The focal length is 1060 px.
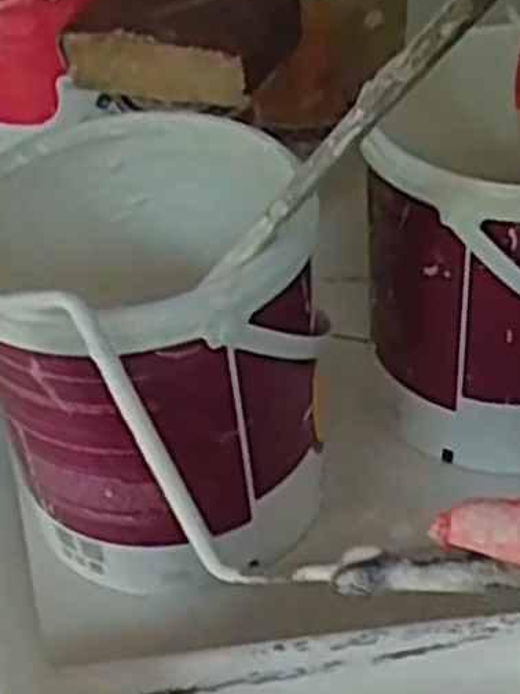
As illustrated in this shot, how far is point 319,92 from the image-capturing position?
2.889 feet

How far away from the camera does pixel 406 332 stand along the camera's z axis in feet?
1.990

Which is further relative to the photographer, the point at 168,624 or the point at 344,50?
the point at 344,50

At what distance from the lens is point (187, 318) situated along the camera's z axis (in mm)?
465

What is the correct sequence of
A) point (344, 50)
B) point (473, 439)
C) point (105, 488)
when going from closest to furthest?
point (105, 488)
point (473, 439)
point (344, 50)

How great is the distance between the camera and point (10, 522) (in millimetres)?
408

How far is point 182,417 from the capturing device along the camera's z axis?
507 millimetres

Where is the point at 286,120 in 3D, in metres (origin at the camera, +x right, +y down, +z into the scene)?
(0.023, -0.181, 0.901)

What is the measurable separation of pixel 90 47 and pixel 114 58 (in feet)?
0.059

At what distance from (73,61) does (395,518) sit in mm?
387

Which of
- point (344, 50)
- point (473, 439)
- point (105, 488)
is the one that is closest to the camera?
point (105, 488)

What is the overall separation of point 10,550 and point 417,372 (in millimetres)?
289

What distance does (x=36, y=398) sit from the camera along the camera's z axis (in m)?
0.504

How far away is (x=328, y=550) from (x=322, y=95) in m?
0.429

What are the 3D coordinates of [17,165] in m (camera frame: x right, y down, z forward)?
(-0.126, -0.092, 0.577)

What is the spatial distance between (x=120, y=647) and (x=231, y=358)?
0.193 m

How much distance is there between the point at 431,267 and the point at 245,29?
0.263 metres

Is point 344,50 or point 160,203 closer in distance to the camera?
point 160,203

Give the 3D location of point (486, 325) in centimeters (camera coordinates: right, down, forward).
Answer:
(12.0, -1.1, 56.5)

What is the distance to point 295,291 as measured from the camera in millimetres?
520

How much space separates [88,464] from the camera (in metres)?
0.522

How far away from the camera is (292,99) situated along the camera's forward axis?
88.1cm
